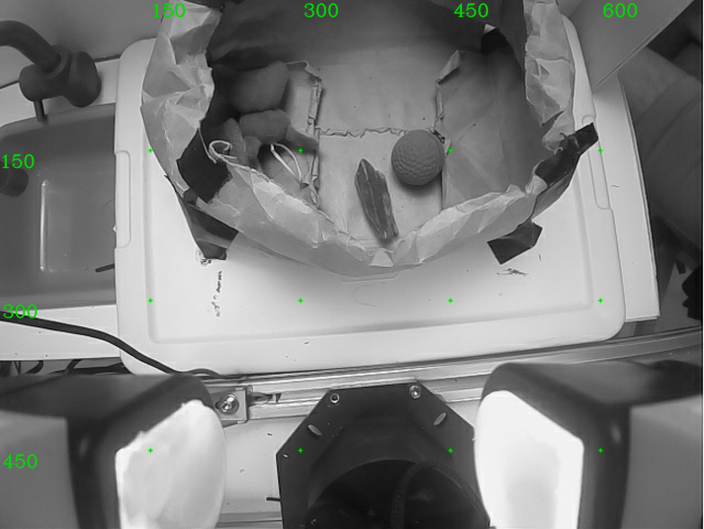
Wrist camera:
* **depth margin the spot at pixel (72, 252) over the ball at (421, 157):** 52 millimeters.
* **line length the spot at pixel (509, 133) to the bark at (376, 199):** 125 millimeters.
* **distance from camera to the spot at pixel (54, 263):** 314 millimeters.
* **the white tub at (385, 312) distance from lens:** 287 millimeters.
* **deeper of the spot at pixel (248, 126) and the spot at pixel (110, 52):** The spot at pixel (110, 52).
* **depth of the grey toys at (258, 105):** 267 millimeters.
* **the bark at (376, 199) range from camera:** 280 millimeters.
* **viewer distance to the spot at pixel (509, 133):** 288 millimeters.
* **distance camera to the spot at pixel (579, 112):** 295 millimeters.
